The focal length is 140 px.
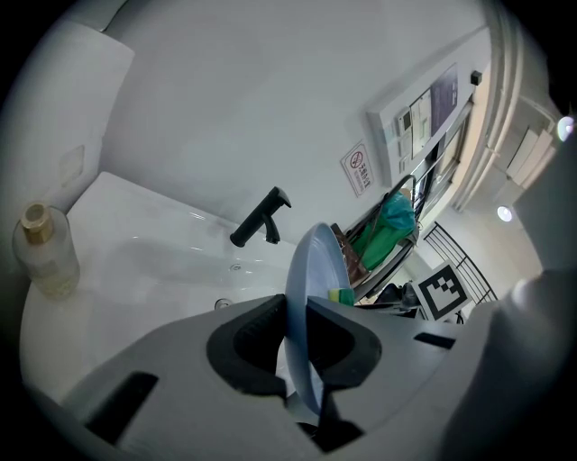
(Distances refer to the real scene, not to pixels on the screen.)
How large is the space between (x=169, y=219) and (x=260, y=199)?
24.7 cm

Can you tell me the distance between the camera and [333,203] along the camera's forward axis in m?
0.558

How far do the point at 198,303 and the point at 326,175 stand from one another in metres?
0.534

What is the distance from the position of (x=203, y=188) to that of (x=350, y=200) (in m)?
0.577

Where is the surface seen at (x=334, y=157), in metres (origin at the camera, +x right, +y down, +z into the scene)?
(0.148, -0.236, 0.403)

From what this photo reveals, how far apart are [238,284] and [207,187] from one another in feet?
0.941

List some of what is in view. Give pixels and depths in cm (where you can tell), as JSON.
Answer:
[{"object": "black faucet", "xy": [260, 219], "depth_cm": 31.4}, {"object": "small clear bottle", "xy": [44, 253]}]

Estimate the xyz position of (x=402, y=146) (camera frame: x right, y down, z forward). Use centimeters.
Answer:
(46.6, -34.0, 40.9)

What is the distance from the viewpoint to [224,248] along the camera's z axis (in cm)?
31.3

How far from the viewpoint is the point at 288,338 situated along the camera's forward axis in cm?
9.1

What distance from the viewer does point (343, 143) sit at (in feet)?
1.243

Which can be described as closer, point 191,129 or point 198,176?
point 191,129

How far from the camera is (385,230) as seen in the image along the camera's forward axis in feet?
2.421

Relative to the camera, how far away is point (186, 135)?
0.678 feet

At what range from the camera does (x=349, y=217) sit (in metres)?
0.685

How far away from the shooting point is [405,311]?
12.8 centimetres

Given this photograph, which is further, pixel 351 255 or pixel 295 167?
pixel 351 255

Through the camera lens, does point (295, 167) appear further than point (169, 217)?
Yes
